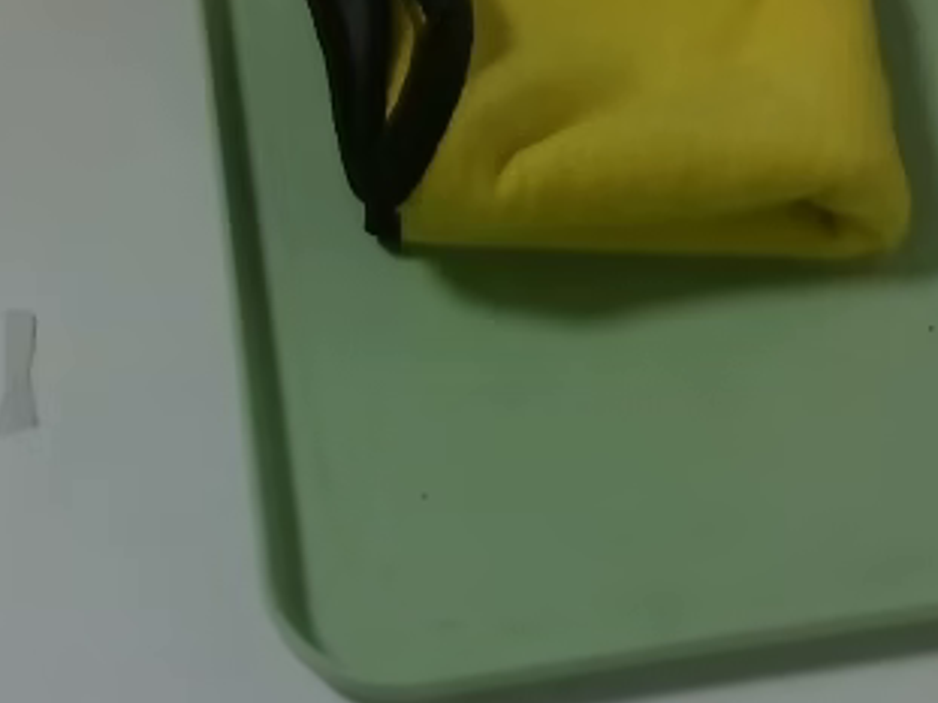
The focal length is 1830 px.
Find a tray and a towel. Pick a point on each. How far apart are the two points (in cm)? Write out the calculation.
Tray: pixel (704, 457), depth ≈ 46.0 cm
Towel: pixel (640, 52), depth ≈ 49.2 cm
Difference across the image ≈ 10.7 cm
Depth difference = 49.2 - 46.0 = 3.2 cm
Distance = √(difference across the image² + depth difference²) = √(10.7² + 3.2²) = 11.2 cm
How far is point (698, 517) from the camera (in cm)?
44.9
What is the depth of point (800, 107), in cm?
47.3
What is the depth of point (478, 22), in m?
0.49
